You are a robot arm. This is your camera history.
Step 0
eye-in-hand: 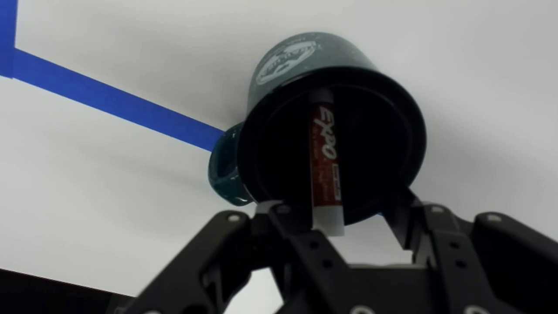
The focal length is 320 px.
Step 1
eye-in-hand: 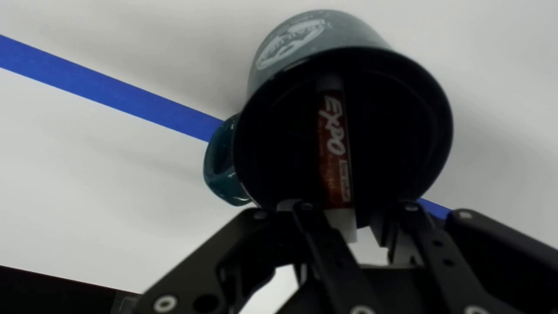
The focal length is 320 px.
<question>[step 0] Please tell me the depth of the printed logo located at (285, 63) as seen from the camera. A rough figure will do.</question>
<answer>about 175 millimetres</answer>
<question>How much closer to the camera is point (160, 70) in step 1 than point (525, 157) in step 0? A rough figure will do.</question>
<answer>78 millimetres</answer>
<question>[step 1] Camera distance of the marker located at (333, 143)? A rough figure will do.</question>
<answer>about 169 millimetres</answer>
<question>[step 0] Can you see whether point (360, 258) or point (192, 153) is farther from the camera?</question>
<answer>point (360, 258)</answer>
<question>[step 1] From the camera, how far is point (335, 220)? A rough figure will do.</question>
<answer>about 162 millimetres</answer>
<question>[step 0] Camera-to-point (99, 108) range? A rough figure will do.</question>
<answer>about 245 millimetres</answer>
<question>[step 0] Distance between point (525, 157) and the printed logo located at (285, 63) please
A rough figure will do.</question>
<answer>about 255 millimetres</answer>
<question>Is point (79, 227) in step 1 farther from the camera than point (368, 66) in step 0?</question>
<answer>yes</answer>
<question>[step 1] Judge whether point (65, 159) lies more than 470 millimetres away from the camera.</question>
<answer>no</answer>
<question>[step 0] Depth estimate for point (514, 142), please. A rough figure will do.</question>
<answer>about 282 millimetres</answer>
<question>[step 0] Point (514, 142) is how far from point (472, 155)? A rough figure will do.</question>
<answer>about 36 millimetres</answer>
